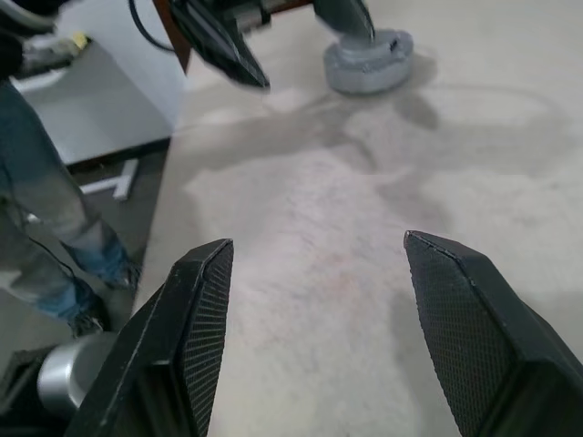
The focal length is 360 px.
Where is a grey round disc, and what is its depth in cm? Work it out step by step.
Location: (361, 67)
Opposite edges: (325, 71), (411, 55)
Apparent span = √((411 − 325)² + (71 − 55)²) = 87 px
Physical span ≈ 7.7 cm
Distance from the camera = focal length × physical span ÷ apparent span = 360 × 7.7 ÷ 87 = 31.9 cm
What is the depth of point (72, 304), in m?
1.021
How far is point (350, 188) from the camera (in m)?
0.255
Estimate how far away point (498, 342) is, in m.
0.061
